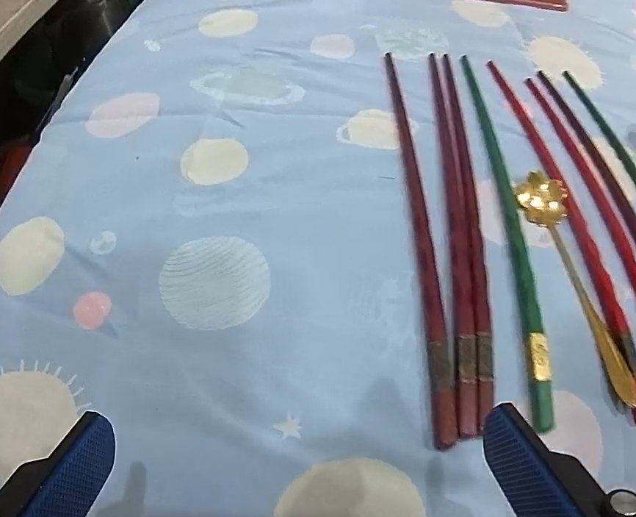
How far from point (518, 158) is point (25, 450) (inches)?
About 10.9 inches, straight-line.
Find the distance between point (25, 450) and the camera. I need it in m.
It's about 0.145 metres away.
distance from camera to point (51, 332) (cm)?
The depth is 17.5 centimetres.
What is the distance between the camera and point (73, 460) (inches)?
Roughly 3.2 inches.
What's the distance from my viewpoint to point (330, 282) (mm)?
That's 187 millimetres.
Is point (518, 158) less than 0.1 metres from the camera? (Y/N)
N.
